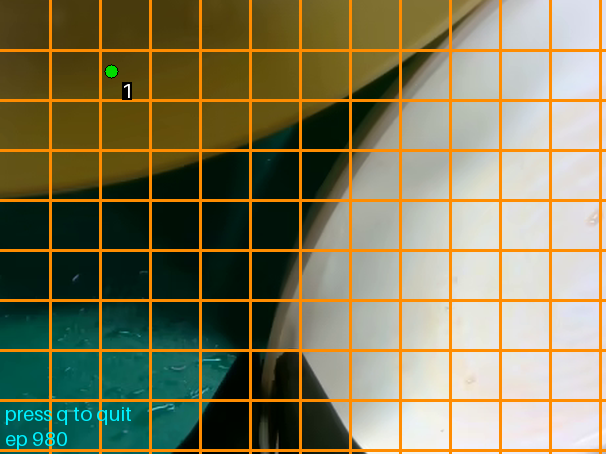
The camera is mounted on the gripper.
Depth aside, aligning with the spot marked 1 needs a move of two centimetres left and six centimetres up.
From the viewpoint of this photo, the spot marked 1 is seven centimetres away.
